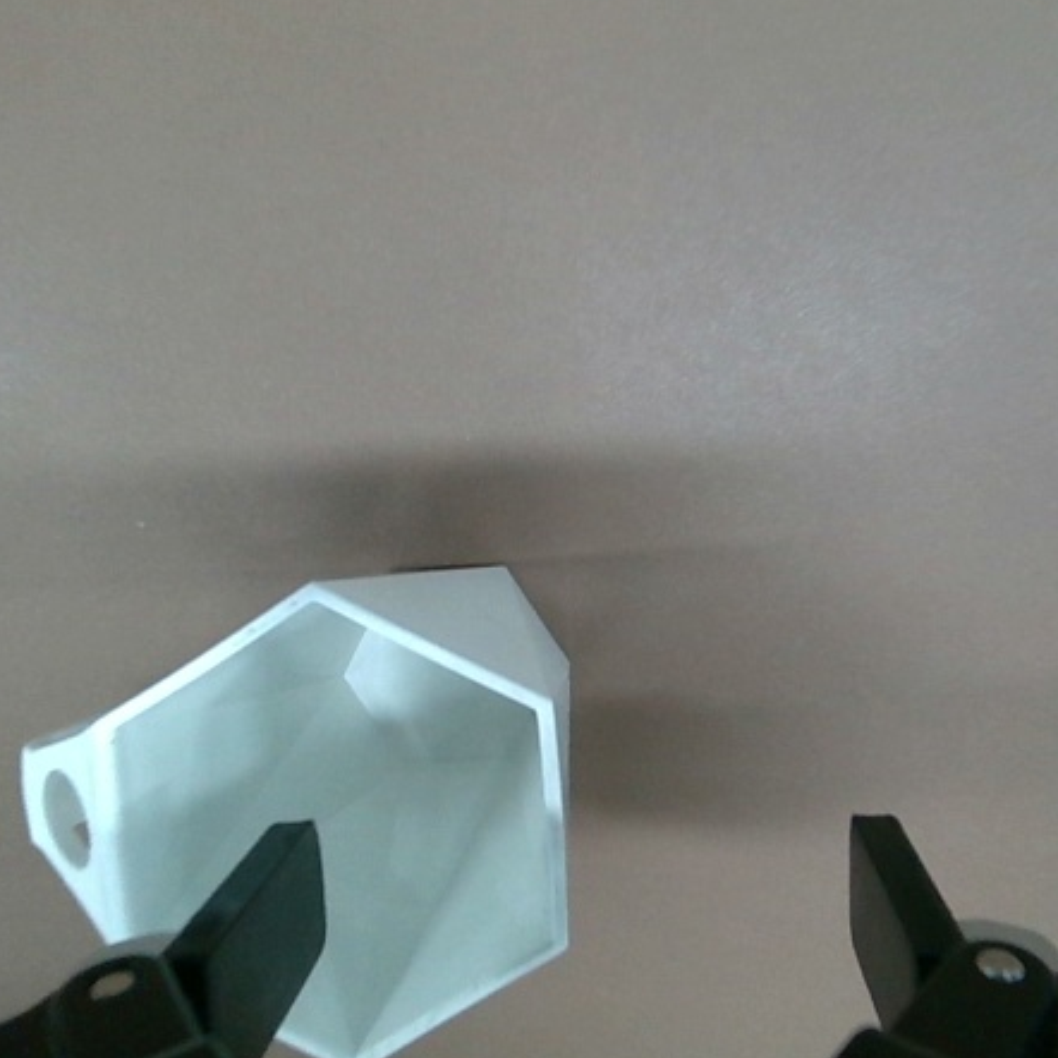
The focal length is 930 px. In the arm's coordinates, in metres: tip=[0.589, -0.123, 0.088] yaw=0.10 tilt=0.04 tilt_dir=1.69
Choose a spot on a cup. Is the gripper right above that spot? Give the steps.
Cup: at (388, 822)
Where the gripper would land: (605, 691)
Gap right in the picture ≈ -0.050 m
Gap up in the picture ≈ -0.020 m
Picture right, in the arm's axes = (cos(yaw), sin(yaw)) = (cos(0.10), sin(0.10)) = (0.995, 0.100)
Picture up, in the arm's axes = (-sin(yaw), cos(yaw)) = (-0.100, 0.995)
Move = gap right × picture right + gap up × picture up = -0.050 × (0.995, 0.100) + (-0.020) × (-0.100, 0.995) = (-0.048, -0.025) m
New position = tip + move = (0.589, -0.123) + (-0.048, -0.025) = (0.541, -0.148) m
Length of the move = √((-0.048)² + (-0.025)²) = 0.054 m
Lined up (within 0.02 m)? 0.054 ≥ 0.02, so no
